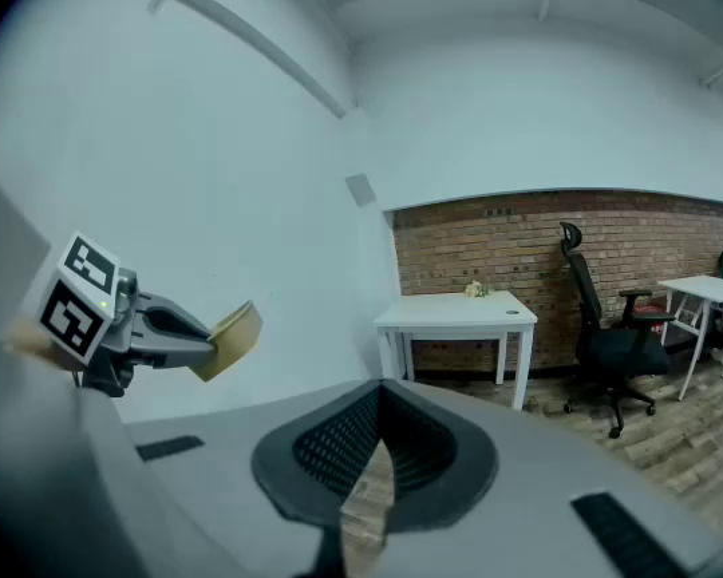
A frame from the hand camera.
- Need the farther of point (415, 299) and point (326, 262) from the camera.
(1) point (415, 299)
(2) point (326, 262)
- 1
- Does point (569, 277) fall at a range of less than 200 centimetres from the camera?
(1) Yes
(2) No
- 1
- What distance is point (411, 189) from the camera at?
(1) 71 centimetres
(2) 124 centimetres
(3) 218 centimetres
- 2
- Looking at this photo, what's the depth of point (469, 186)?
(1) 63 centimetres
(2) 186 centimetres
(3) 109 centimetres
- 3
